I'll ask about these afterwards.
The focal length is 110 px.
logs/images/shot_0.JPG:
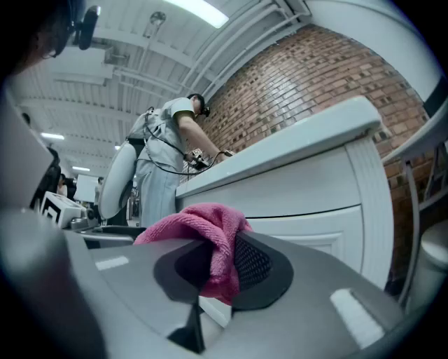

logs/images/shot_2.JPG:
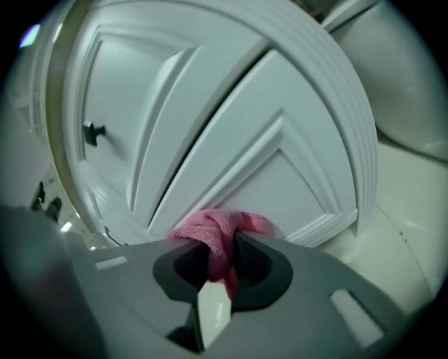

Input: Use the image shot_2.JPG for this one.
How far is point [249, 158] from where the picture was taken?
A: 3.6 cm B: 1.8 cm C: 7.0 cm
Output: C: 7.0 cm
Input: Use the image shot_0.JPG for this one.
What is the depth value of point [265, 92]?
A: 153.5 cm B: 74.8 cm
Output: B: 74.8 cm
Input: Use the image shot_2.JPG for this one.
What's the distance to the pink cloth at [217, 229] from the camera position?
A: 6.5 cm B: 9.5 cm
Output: B: 9.5 cm
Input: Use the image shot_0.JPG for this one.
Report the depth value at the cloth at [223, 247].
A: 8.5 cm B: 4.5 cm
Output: A: 8.5 cm
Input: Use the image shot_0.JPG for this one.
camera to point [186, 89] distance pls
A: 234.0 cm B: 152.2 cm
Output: B: 152.2 cm
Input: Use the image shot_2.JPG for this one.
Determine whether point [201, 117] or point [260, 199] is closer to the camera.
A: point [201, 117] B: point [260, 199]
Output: A: point [201, 117]
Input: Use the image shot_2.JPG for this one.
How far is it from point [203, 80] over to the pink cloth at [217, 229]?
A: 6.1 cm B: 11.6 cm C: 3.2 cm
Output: B: 11.6 cm
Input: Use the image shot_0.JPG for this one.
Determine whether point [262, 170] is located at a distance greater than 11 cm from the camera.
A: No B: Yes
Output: B: Yes
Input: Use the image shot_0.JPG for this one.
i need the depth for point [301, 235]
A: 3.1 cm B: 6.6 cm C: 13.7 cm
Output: C: 13.7 cm
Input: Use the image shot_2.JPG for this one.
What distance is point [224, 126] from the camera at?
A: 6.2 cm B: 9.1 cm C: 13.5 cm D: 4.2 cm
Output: A: 6.2 cm
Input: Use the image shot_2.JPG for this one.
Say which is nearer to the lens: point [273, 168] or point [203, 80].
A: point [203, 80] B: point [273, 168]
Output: A: point [203, 80]
